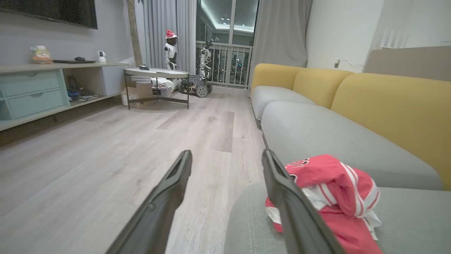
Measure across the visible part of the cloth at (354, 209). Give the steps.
Physical size ~ 19.2 cm
Endpoints: (315, 156), (376, 239)
Size in the image = sqrt((376 - 315)**2 + (239 - 156)**2) = 103 px
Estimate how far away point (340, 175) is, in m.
0.279
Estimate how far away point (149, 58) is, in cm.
338.5
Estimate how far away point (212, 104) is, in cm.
284.1
